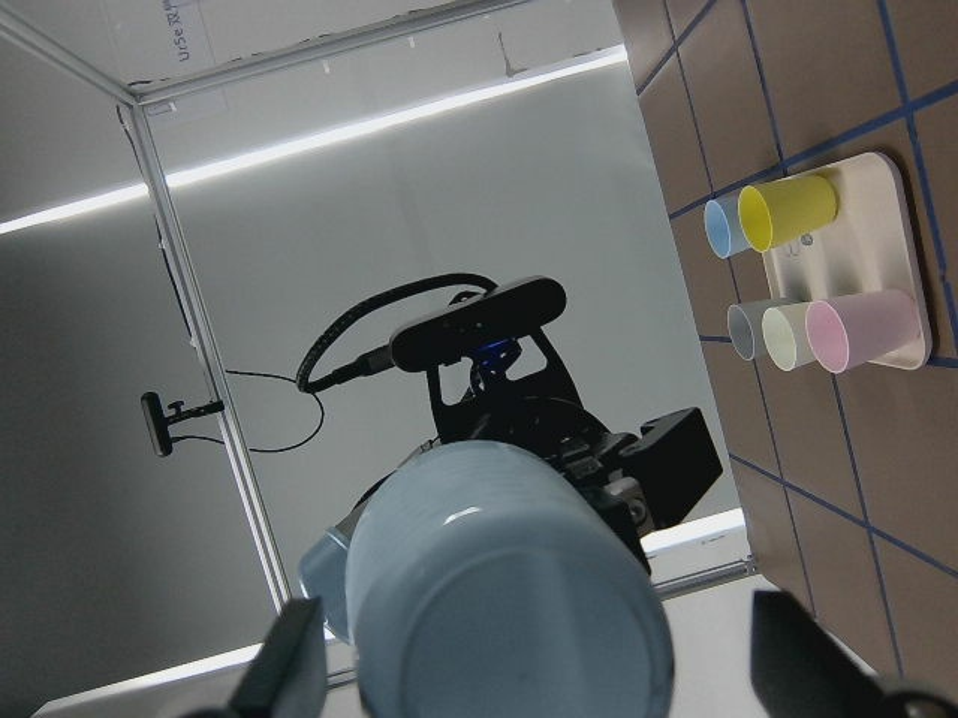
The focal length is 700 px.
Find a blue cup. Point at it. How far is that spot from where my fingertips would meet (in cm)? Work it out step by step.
Where the fingertips would meet: pixel (533, 609), depth ≈ 16.0 cm
Blue cup: pixel (723, 228), depth ≈ 89.4 cm
Forward = object depth - fingertip depth = 89.4 - 16.0 = 73.4 cm
Right of the fingertips ≈ 29.8 cm
Down from the fingertips ≈ -22.6 cm
Total distance = √(forward² + right² + down²) = √(73.4² + 29.8² + (-22.6)²) = 82.4 cm
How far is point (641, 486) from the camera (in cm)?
23.4
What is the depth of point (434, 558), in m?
0.158
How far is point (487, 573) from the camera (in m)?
0.157
